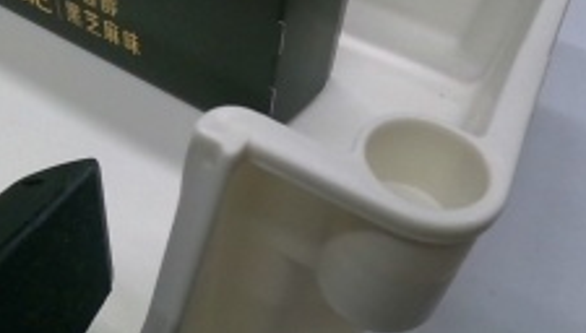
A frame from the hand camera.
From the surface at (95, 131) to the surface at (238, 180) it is 0.119 m.
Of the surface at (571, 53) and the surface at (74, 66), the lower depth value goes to the surface at (74, 66).
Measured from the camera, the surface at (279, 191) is 0.073 m away.
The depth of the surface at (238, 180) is 0.073 m.
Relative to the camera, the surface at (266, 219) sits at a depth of 0.079 m.
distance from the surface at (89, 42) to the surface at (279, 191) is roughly 0.148 m
